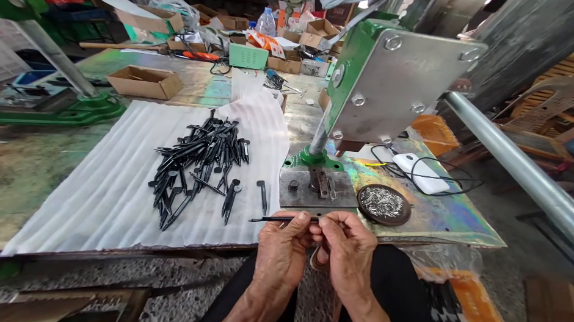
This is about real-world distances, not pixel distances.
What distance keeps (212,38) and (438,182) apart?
1.184 m

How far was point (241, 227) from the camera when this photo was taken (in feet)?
1.176

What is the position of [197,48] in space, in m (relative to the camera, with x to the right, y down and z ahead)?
(-0.402, -0.677, 0.844)

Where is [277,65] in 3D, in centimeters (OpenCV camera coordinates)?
(-4.2, -58.6, 84.6)

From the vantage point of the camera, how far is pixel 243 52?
2.543ft

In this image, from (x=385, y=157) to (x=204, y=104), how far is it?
59.6 centimetres

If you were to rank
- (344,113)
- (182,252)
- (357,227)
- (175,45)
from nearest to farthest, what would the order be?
(344,113)
(357,227)
(182,252)
(175,45)

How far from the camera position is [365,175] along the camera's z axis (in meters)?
0.489

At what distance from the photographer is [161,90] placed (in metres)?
0.573

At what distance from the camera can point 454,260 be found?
2.142 ft

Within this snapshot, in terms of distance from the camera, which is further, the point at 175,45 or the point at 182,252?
the point at 175,45

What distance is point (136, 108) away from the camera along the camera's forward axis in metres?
0.529

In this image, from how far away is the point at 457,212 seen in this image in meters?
0.445

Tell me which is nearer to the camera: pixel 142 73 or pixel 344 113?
pixel 344 113

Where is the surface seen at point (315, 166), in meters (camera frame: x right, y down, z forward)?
(0.067, 0.015, 0.443)

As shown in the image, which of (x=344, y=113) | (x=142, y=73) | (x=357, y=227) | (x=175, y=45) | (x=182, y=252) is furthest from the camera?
(x=175, y=45)

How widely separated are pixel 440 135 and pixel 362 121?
145.0 cm

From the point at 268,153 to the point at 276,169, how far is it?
6.6cm

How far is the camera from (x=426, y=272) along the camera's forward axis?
605 millimetres

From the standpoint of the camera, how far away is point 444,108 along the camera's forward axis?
1.336 metres

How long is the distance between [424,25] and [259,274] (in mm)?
311

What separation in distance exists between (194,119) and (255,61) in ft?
1.713

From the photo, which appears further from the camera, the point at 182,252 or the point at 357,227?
the point at 182,252
